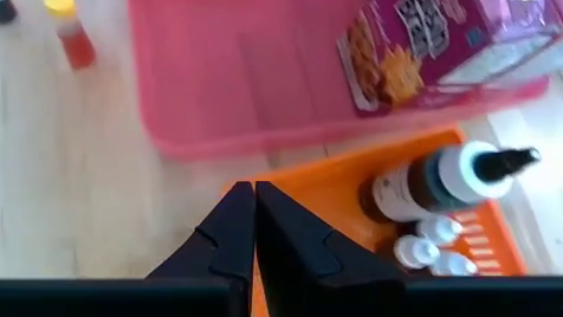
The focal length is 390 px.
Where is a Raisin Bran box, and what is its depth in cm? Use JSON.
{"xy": [457, 18], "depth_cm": 18.6}
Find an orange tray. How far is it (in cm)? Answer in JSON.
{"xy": [489, 238], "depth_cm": 22.2}
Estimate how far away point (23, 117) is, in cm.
25.4
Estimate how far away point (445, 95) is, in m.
0.23
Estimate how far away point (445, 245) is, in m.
0.24
